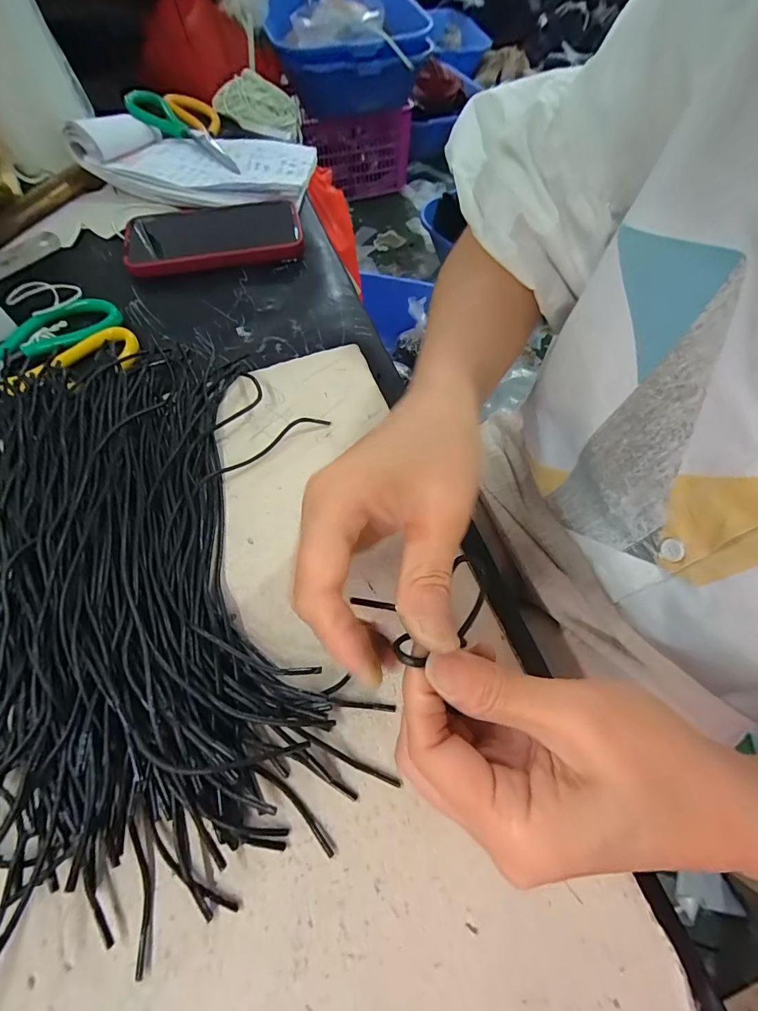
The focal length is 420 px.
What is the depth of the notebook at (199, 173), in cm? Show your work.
Edge pixels: (65, 141), (309, 183)
Real span ~ 26.1 cm
Apparent span = sqrt((309 - 65)**2 + (183 - 141)**2) = 248 px
Depth = focal length * real span / apparent span = 420 * 26.1 / 248 = 44.2 cm
